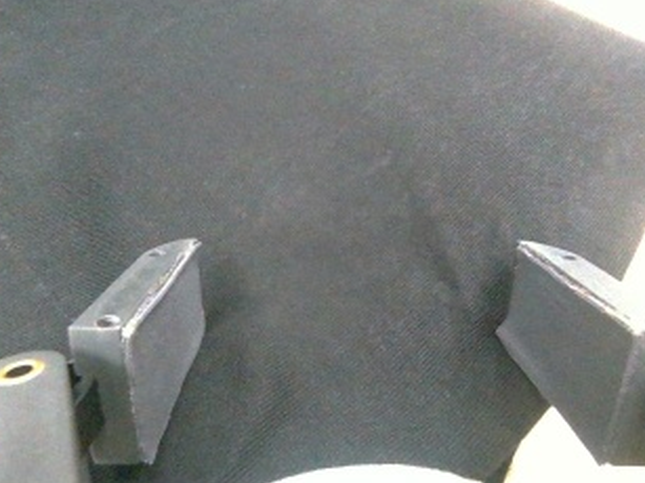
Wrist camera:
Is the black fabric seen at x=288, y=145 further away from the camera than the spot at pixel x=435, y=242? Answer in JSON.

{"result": true}

